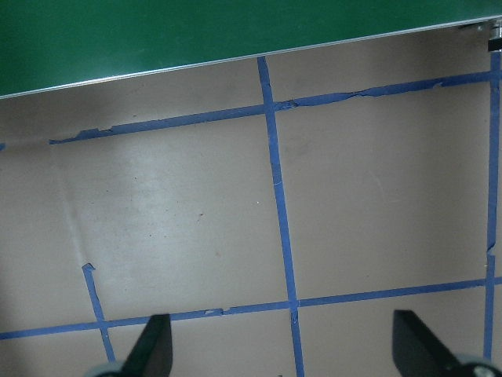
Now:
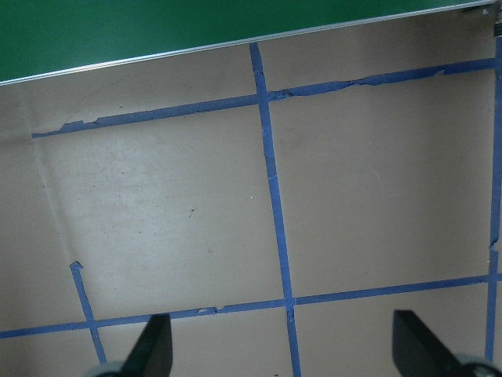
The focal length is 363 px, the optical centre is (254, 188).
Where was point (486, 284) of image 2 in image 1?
[484, 288]
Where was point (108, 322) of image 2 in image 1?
[118, 322]
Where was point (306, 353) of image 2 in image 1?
[309, 354]
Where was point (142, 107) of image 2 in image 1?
[154, 116]
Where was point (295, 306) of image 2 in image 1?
[299, 308]
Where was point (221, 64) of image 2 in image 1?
[230, 75]
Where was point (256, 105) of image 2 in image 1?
[263, 115]
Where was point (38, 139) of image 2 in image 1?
[55, 145]
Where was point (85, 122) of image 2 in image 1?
[100, 129]
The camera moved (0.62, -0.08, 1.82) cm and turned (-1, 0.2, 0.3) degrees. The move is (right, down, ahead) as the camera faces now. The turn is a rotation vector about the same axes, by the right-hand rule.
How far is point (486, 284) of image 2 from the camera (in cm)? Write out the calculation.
Same point in image 1: (484, 288)
Lens distortion: small
Corrected for the turn = (484, 288) rotated by (1, -0.2, -0.3) degrees = (482, 280)
Shift in x = 482 - 486 = -4 px, too small to triangulate
Estimated depth ~ 43.0 cm
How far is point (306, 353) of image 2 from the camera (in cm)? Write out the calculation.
Same point in image 1: (309, 354)
Lens distortion: small
Corrected for the turn = (309, 354) rotated by (1, -0.2, -0.3) degrees = (308, 346)
Shift in y = 346 - 353 = -7 px, too small to triangulate
Estimated depth ~ 46.1 cm
